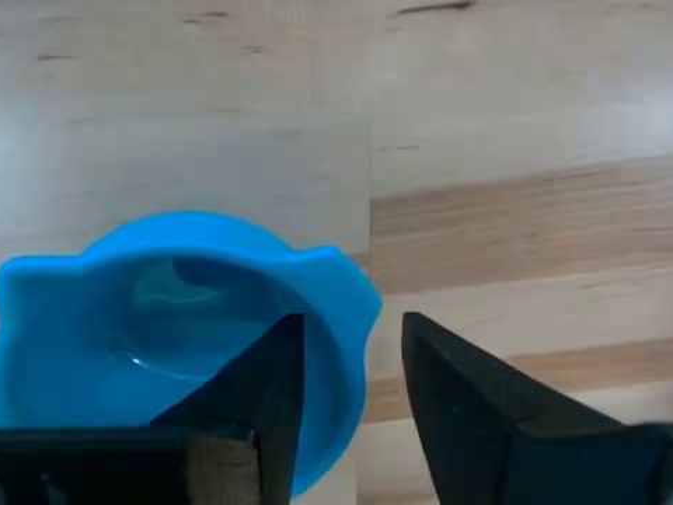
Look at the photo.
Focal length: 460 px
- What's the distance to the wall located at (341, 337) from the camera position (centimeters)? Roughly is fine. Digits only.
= 8
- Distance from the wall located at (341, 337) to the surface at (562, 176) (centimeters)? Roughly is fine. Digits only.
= 7
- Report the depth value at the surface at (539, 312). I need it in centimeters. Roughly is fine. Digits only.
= 13
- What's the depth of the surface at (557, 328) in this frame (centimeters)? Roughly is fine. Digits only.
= 14
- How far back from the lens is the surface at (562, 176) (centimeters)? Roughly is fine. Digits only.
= 11
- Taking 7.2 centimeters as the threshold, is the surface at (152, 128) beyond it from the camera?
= yep
